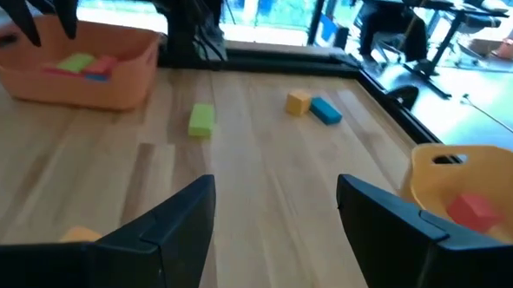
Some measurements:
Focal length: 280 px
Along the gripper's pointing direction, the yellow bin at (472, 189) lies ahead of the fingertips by 18.5 cm.
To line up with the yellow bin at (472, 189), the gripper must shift right.
